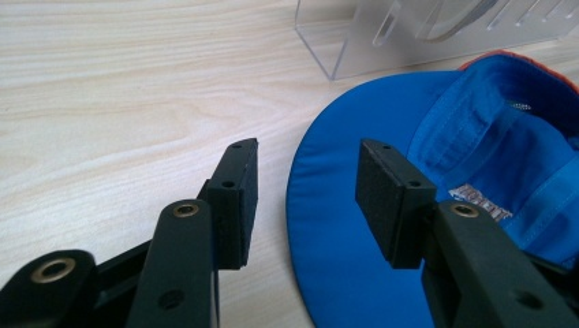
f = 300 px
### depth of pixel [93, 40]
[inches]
About 7.7 inches.

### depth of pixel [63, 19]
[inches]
About 7.9 inches.

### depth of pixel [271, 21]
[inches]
About 9.5 inches.

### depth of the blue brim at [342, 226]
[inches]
About 5.8 inches.

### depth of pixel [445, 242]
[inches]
About 2.5 inches.

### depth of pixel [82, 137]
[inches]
About 6.2 inches.

